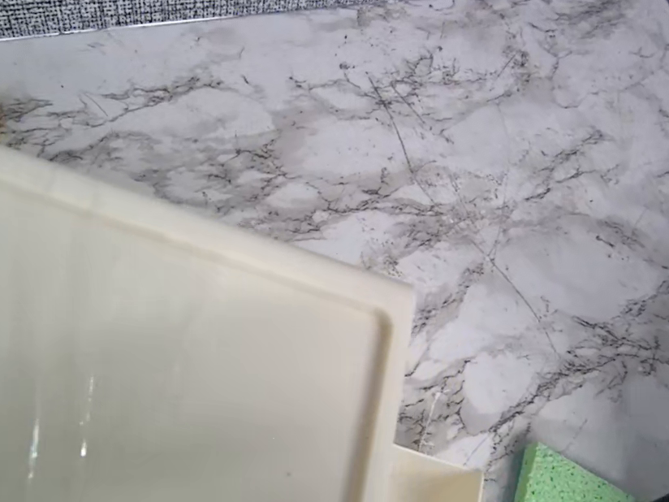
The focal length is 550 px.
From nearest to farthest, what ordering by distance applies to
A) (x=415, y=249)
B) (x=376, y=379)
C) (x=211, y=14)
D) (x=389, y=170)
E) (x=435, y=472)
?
(x=376, y=379), (x=435, y=472), (x=415, y=249), (x=389, y=170), (x=211, y=14)

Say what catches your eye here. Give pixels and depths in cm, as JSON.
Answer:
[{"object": "drawer cabinet", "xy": [36, 436], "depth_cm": 11.7}]

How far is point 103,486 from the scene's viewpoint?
0.117m

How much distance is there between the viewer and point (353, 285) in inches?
6.47

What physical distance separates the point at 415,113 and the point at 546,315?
0.644ft

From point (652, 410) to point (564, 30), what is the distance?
36.6 cm

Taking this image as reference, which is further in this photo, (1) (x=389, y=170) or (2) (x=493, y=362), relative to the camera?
(1) (x=389, y=170)

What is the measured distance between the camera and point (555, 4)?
0.644 m

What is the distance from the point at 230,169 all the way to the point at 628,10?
1.582ft

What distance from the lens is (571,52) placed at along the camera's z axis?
24.23 inches

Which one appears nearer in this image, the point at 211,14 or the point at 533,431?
the point at 533,431

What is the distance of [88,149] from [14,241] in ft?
0.957

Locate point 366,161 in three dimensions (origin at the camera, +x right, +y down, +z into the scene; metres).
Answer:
(0.023, -0.065, 0.478)

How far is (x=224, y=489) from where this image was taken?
0.126m

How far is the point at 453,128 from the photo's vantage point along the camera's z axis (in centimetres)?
52.3

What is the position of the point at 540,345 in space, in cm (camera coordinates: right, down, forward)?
(15.6, 7.3, 44.4)

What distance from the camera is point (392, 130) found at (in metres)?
0.501

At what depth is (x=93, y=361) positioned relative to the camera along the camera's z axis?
13.0cm
